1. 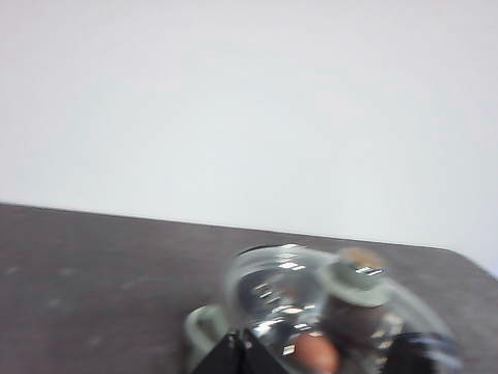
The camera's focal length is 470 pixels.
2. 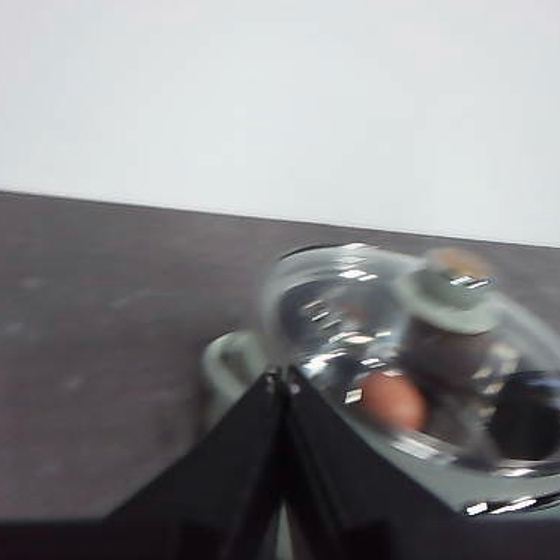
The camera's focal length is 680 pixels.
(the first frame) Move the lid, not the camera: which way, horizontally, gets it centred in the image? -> left
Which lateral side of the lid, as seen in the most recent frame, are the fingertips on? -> left
